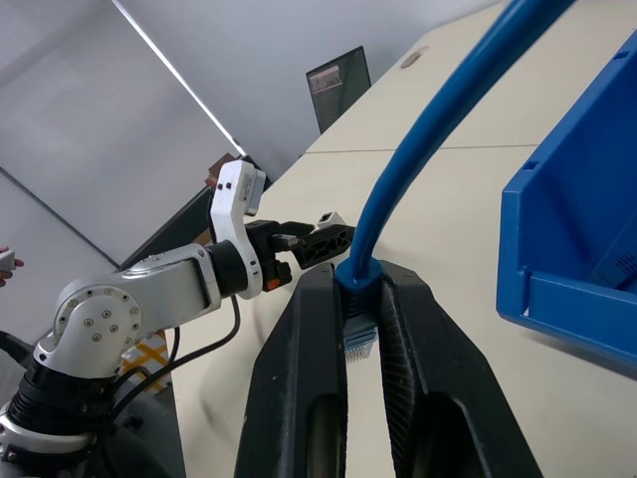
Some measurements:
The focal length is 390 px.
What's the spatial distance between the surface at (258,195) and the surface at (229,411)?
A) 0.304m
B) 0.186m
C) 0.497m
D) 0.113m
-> B) 0.186m
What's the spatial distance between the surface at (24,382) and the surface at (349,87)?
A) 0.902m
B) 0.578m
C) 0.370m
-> A) 0.902m
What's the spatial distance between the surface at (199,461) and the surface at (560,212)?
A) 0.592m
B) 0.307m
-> B) 0.307m
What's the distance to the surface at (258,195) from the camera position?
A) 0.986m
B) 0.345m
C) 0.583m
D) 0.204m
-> B) 0.345m
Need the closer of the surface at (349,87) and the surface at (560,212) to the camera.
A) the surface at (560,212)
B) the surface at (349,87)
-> A) the surface at (560,212)
